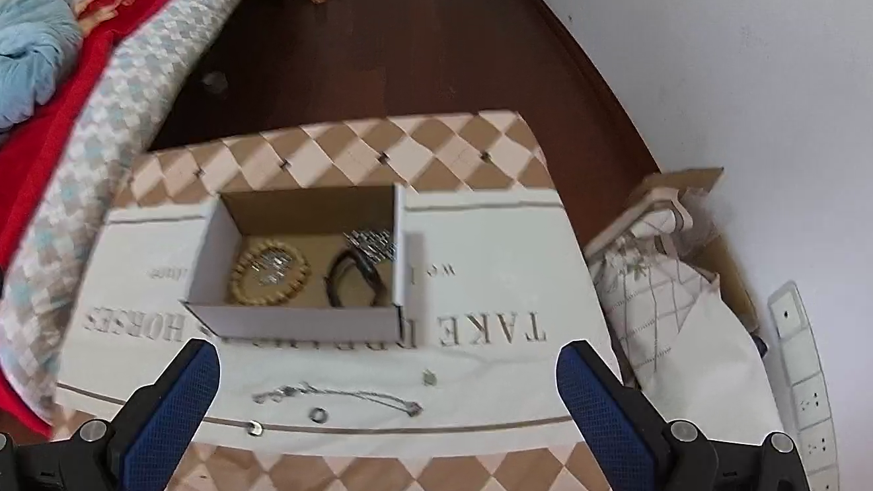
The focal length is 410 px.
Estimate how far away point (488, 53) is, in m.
1.432
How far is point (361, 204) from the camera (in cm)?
38.0
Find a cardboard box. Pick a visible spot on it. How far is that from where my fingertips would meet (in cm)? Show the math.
Where the fingertips would meet: at (389, 338), depth ≈ 12.9 cm
Cardboard box: at (310, 220), depth ≈ 39.8 cm
Forward = object depth - fingertip depth = 39.8 - 12.9 = 26.9 cm
Right of the fingertips ≈ -7.6 cm
Down from the fingertips ≈ -4.3 cm
Distance = sqrt(forward^2 + right^2 + down^2) = sqrt(26.9^2 + (-7.6)^2 + (-4.3)^2) = 28.3 cm
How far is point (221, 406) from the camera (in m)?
0.313
